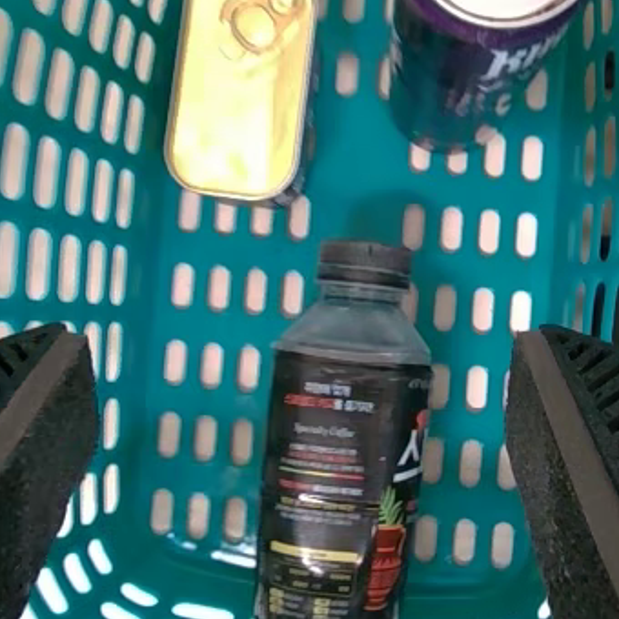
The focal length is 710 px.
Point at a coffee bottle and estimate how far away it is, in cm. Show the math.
Position in the image: (345, 476)
Opposite edges: (266, 442), (420, 456)
Size in pixels = √((420 - 266)² + (456 - 442)²) = 155 px
True size ≈ 6.0 cm
Depth = focal length × true size / size in pixels = 710 × 6.0 / 155 = 27.5 cm
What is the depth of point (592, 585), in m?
0.08
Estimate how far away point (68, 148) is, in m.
0.27
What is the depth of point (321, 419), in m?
0.27
